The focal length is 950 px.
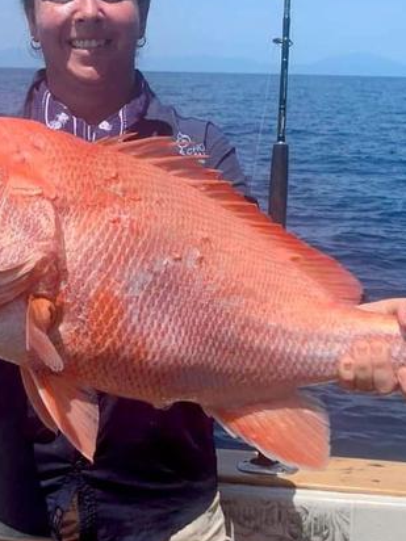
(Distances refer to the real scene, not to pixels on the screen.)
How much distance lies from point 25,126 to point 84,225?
257mm

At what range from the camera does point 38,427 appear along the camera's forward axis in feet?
7.68

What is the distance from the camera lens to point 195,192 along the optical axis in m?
2.15

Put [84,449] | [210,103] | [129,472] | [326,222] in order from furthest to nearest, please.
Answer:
1. [210,103]
2. [326,222]
3. [129,472]
4. [84,449]

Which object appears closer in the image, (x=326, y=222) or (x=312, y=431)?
(x=312, y=431)

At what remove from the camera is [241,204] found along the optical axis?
2.22 metres

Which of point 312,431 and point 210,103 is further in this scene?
point 210,103

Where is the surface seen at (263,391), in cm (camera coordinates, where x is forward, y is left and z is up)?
(217, -14, -28)

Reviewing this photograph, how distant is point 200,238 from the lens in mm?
2094

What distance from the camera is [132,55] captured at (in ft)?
8.18

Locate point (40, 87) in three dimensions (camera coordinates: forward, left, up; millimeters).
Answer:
(2542, 428, 476)

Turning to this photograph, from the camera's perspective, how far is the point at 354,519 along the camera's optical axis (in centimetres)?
280

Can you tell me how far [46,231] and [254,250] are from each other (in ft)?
1.67

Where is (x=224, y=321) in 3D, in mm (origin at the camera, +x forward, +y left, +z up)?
(2082, -46, -111)

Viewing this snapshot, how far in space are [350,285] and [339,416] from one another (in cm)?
779

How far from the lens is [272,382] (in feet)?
7.11

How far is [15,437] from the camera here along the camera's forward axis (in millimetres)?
2350

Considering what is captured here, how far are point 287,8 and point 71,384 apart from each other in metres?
2.95

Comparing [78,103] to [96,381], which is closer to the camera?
[96,381]

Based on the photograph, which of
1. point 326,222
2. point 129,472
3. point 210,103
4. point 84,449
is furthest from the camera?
point 210,103

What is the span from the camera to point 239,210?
222 cm

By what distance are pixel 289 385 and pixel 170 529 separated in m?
0.50

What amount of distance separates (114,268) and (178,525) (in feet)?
2.54
